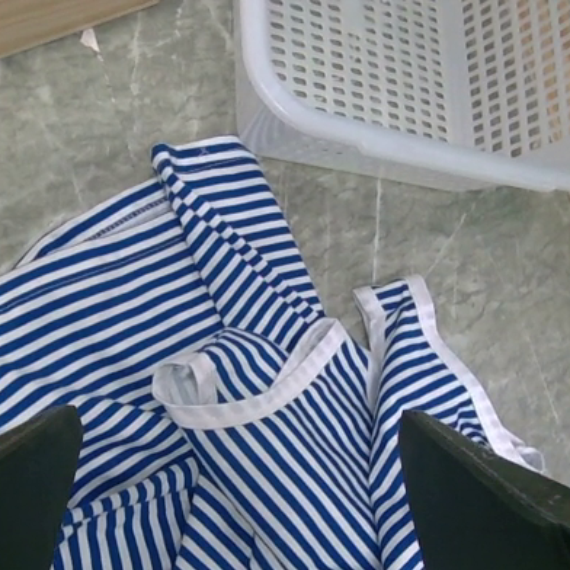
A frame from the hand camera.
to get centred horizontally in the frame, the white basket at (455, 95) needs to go left.
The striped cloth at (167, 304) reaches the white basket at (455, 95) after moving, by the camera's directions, 0.21 m to the right, 0.18 m up and 0.12 m forward.
